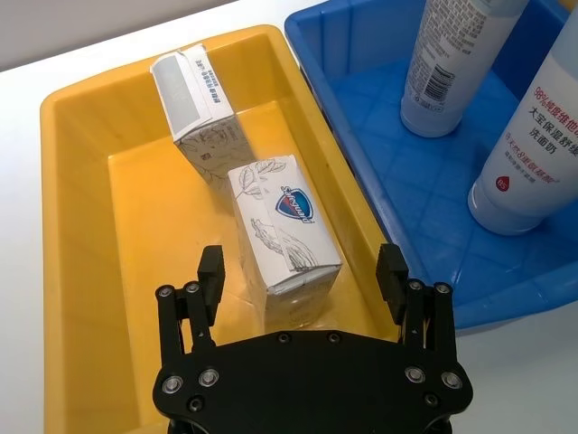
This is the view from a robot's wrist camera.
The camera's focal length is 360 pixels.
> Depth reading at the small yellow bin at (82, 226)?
That's 23.2 centimeters.
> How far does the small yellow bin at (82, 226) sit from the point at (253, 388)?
I get 18.9 centimeters.
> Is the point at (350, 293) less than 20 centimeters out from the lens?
nope
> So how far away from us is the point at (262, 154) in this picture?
I'd say 29.6 centimeters.
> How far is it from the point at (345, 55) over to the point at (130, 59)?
I get 22.5 centimeters.
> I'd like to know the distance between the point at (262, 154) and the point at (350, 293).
Estimated: 13.5 centimeters.
